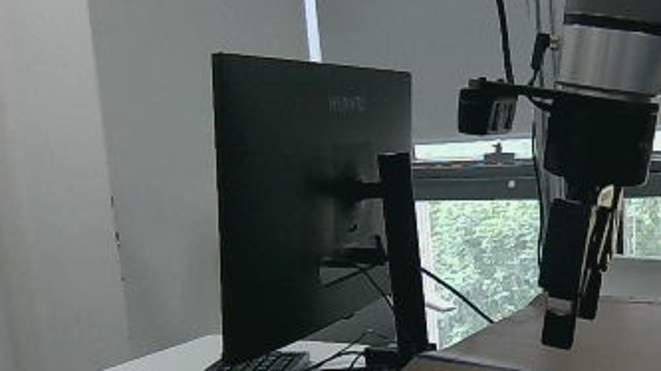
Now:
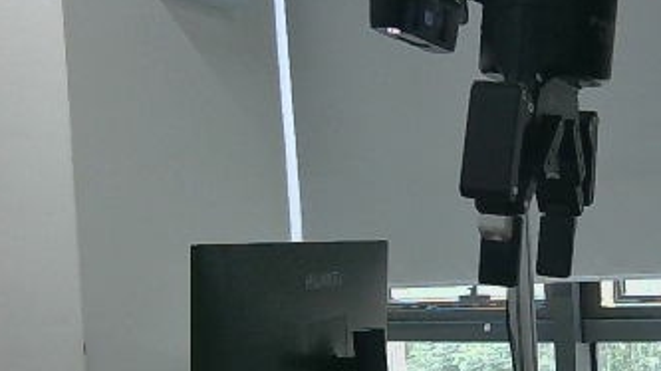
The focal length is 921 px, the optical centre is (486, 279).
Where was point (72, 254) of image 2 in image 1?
[94, 106]
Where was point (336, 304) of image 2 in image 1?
[361, 130]
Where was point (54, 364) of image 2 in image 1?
[83, 216]
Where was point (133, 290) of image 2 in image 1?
[157, 144]
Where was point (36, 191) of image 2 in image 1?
[54, 41]
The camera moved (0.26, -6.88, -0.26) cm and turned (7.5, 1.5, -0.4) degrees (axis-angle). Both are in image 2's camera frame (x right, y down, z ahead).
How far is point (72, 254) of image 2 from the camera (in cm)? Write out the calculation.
Same point in image 1: (94, 106)
Lens distortion: small
Without the rotation = (94, 106) rotated by (-7.5, -1.5, 0.4) degrees = (73, 224)
Shift in y = 224 - 254 = -30 px
Pixels from centre = 224 - 279 = -55 px
Depth = (focal length · move down - pixels from centre · move ahead) / shift = (921 · (-6.88) - (-55) · (-0.26)) / (-30) = (-6336.48 - 14.3) / (-30) = -6350.78 / (-30) = 211.7 cm
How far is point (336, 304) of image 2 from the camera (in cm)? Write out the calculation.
Same point in image 1: (361, 130)
Lens distortion: small
Without the rotation = (361, 130) rotated by (-7.5, -1.5, 0.4) degrees = (339, 251)
Shift in y = 251 - 304 = -53 px
Pixels from centre = 251 - 279 = -28 px
Depth = (focal length · move down - pixels from centre · move ahead) / shift = (921 · (-6.88) - (-28) · (-0.26)) / (-53) = (-6336.48 - 7.28) / (-53) = -6343.76 / (-53) = 119.7 cm
